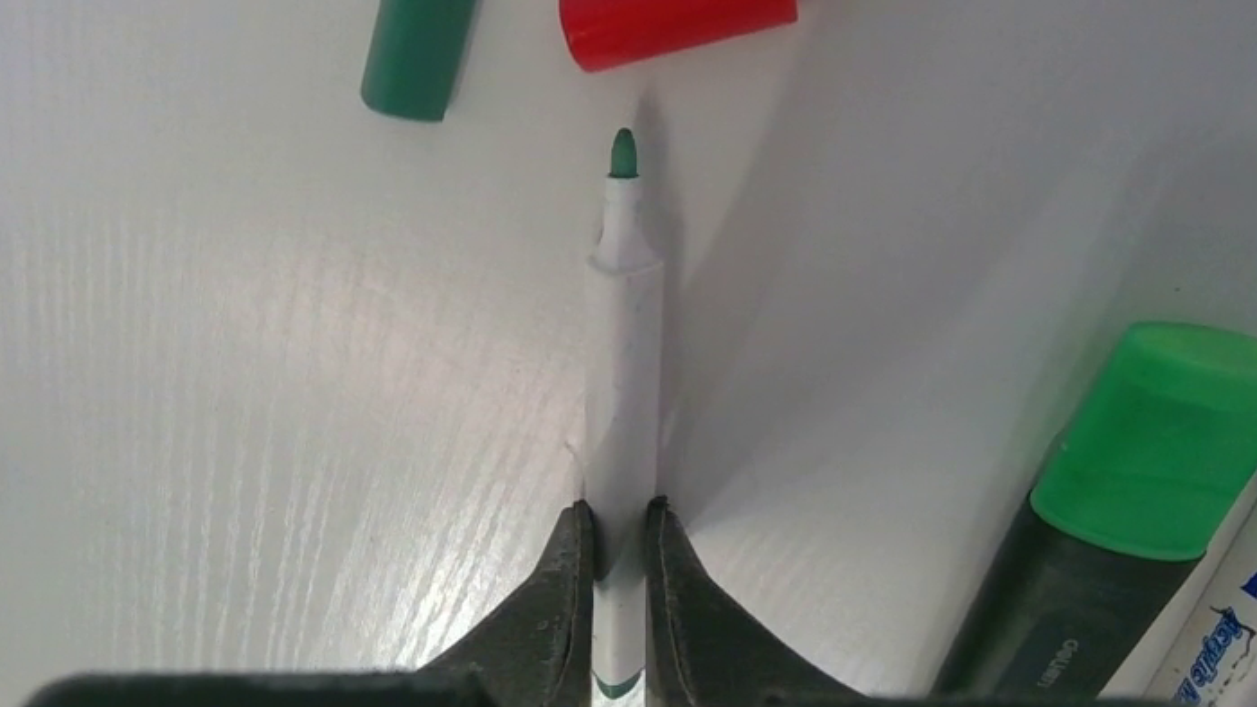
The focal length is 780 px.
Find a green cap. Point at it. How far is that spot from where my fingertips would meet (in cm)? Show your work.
Where the fingertips would meet: pixel (624, 520), depth ~ 14.9 cm
Green cap: pixel (1200, 391), depth ~ 10.4 cm
Forward = object depth - fingertip depth = 10.4 - 14.9 = -4.5 cm
Right of the fingertips ~ 7.8 cm
Down from the fingertips ~ -2.2 cm
Total distance = sqrt(forward**2 + right**2 + down**2) = sqrt((-4.5)**2 + 7.8**2 + (-2.2)**2) = 9.3 cm
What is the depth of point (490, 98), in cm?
11.7
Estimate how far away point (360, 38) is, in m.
0.116
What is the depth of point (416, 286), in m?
0.135
